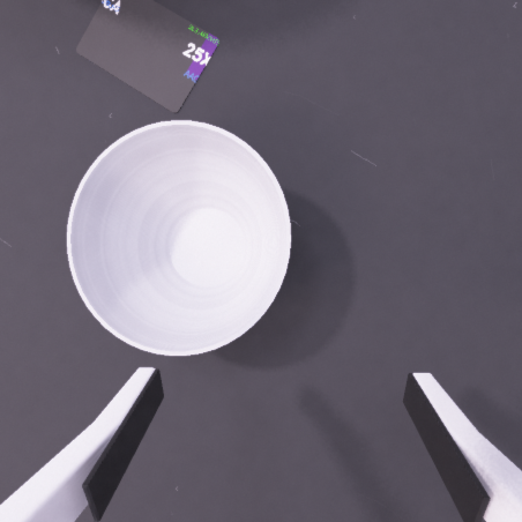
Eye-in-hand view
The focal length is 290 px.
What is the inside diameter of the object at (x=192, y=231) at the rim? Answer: ~0.107m
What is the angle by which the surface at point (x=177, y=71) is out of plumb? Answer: ~90°
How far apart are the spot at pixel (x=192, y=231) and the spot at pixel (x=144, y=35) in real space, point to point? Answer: ~0.133m
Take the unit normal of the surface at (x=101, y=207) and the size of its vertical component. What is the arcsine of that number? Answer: ~24°
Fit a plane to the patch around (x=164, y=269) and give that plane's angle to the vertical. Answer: ~44°
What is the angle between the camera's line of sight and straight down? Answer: ~10°
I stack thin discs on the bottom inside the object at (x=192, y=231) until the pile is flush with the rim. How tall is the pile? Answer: ~0.045m
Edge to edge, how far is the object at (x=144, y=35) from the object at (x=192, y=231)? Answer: ~0.052m
